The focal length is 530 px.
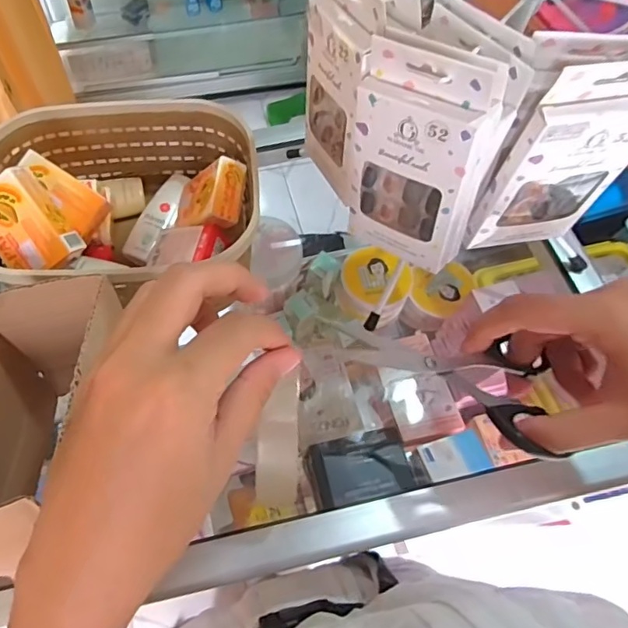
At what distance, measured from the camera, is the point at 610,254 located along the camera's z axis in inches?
28.95

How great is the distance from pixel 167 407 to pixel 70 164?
348mm

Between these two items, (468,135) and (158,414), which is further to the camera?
(468,135)

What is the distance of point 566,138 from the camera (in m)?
0.297

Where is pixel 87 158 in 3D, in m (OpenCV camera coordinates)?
(-0.204, -0.140, 0.442)

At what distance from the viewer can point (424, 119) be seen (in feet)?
0.934

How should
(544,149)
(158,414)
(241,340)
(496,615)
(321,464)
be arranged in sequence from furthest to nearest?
(321,464) → (544,149) → (496,615) → (241,340) → (158,414)

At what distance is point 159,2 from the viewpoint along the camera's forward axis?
5.164ft

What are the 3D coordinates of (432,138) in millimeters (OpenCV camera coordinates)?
(59, -93, 290)

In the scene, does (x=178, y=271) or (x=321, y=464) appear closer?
(x=178, y=271)

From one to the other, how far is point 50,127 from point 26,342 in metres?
0.200

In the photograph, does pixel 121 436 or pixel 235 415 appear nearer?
pixel 121 436

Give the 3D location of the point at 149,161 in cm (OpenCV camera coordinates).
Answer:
(-15.3, -14.0, 46.1)

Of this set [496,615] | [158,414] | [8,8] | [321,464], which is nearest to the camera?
[158,414]

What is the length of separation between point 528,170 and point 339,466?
1.043 ft

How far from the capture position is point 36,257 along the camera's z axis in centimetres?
34.9

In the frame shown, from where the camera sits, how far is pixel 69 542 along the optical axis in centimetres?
19.4

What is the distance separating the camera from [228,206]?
409 mm

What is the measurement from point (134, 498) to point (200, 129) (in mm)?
332

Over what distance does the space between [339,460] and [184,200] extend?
11.22 inches

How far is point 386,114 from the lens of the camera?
11.61 inches

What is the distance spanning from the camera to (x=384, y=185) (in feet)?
1.111

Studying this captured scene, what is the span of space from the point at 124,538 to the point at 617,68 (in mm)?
306
